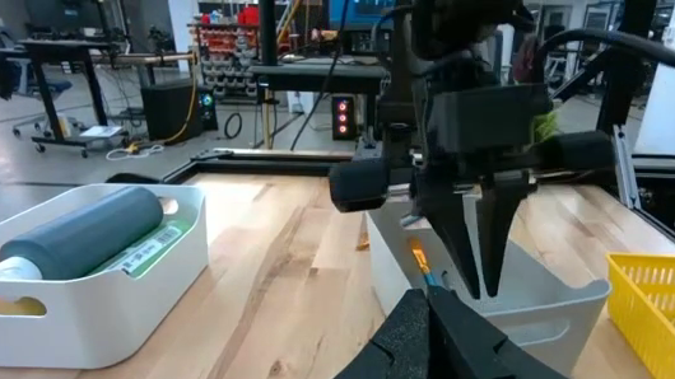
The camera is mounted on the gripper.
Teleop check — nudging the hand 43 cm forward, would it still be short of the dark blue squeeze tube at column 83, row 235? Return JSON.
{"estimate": false}

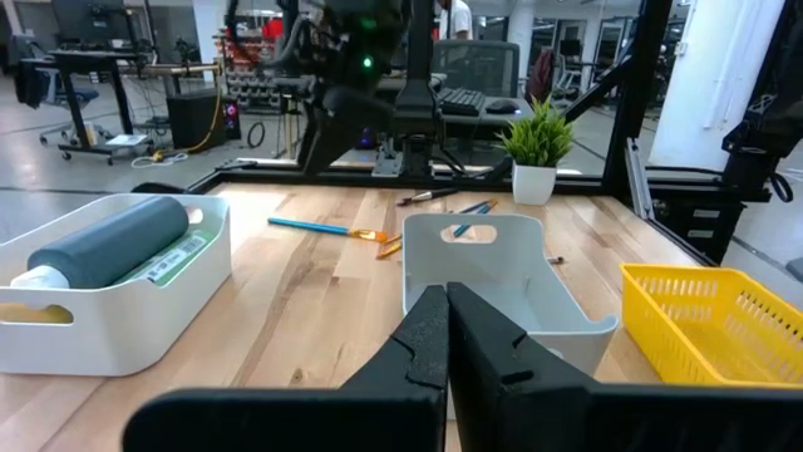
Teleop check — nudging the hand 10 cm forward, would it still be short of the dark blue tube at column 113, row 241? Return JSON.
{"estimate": true}

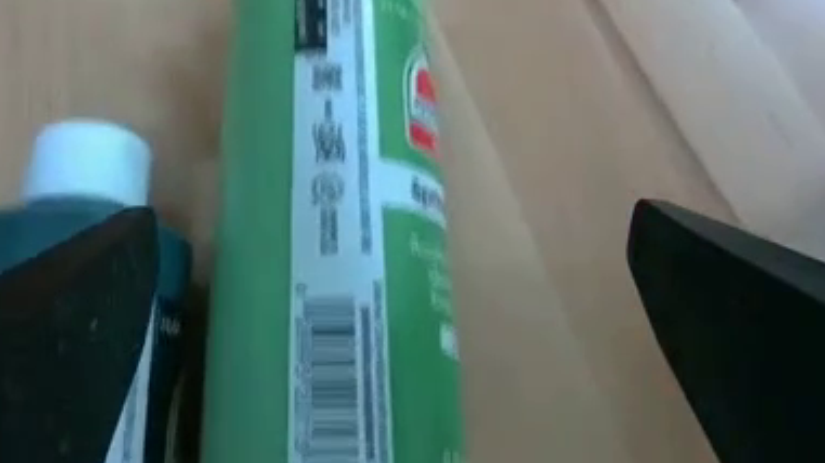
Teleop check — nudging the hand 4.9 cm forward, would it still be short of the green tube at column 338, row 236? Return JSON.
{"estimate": false}

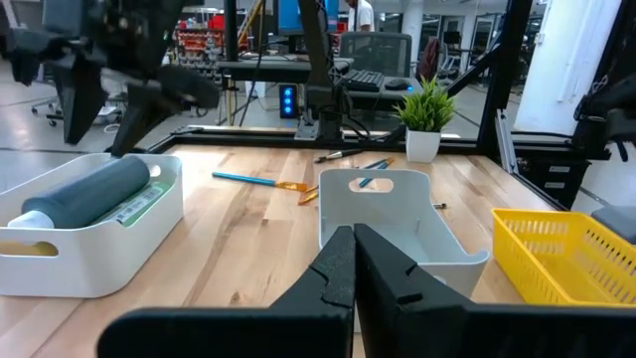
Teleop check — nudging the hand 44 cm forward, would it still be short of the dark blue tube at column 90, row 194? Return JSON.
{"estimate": false}

